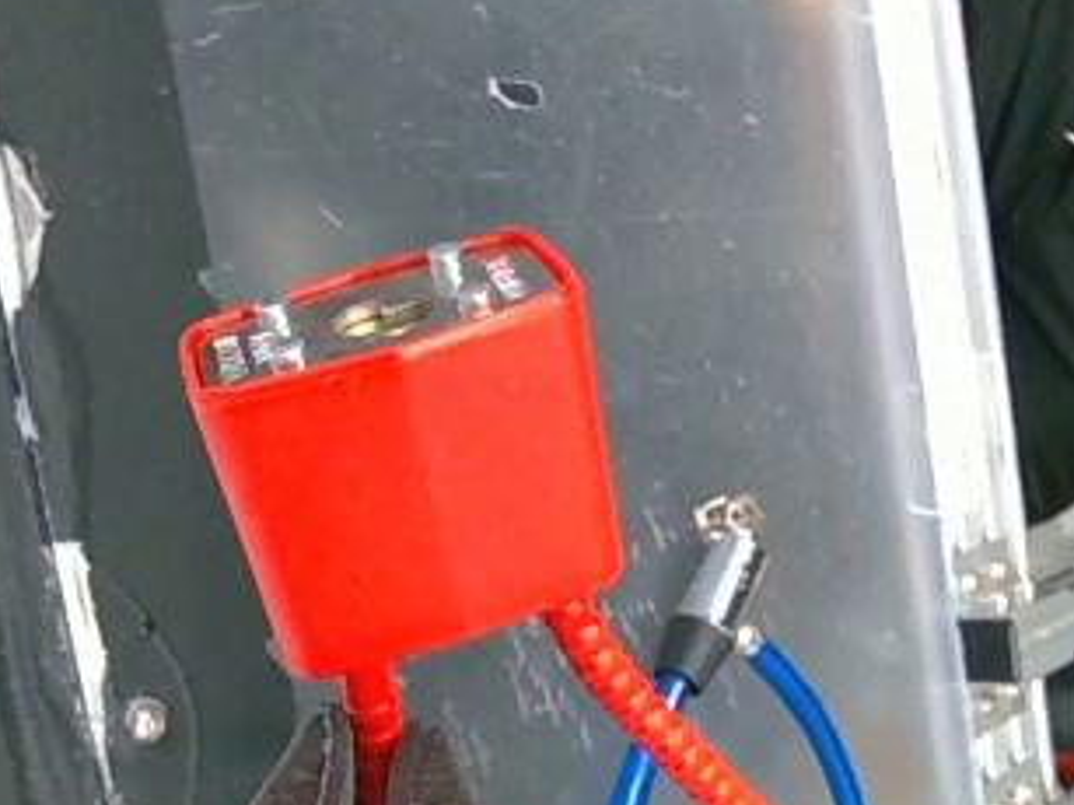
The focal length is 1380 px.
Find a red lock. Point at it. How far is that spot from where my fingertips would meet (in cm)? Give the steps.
Where the fingertips would meet: at (381, 760), depth ≈ 14.9 cm
Red lock: at (397, 414), depth ≈ 11.1 cm
Ahead = object depth − fingertip depth = 11.1 − 14.9 = -3.8 cm
Right of the fingertips ≈ 0.3 cm
Down from the fingertips ≈ -3.3 cm
Distance = √(ahead² + right² + down²) = √((-3.8)² + 0.3² + (-3.3)²) = 5.0 cm
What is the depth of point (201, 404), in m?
0.110
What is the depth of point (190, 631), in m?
0.362
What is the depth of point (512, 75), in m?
0.453
